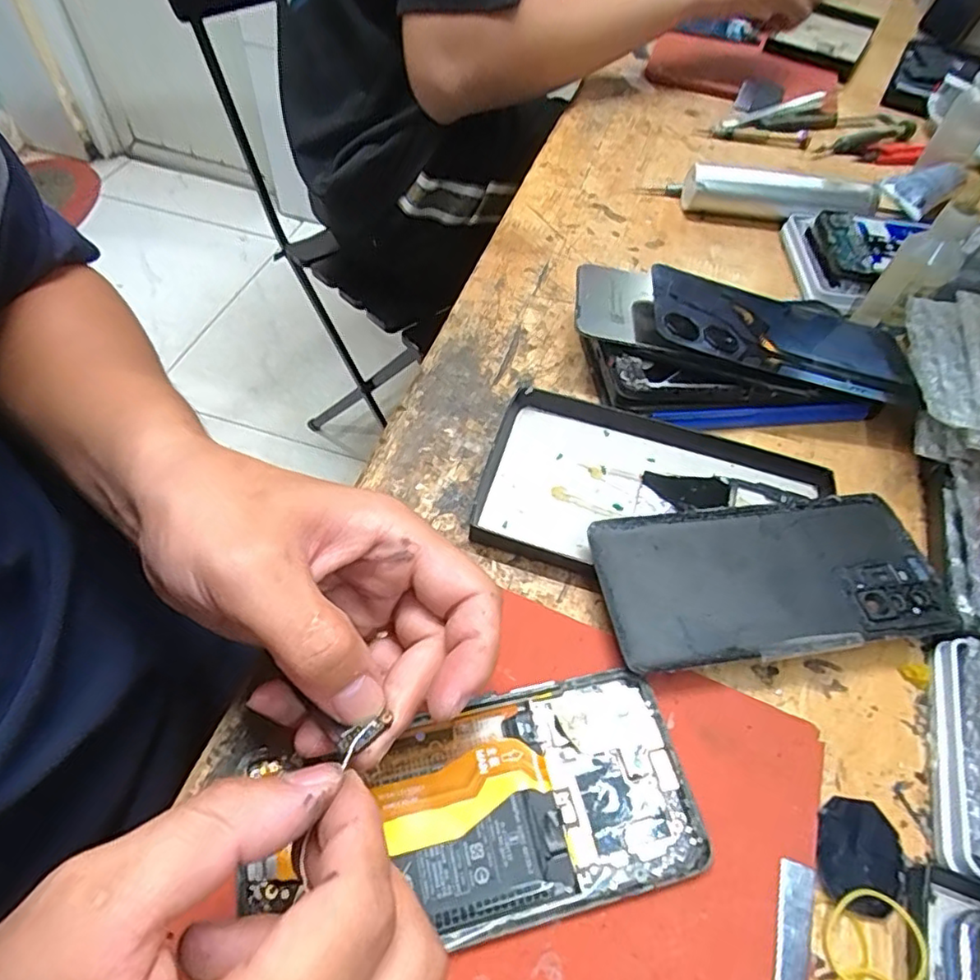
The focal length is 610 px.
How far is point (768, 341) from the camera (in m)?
0.355
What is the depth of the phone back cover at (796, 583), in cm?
27.8
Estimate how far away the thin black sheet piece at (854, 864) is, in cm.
22.5
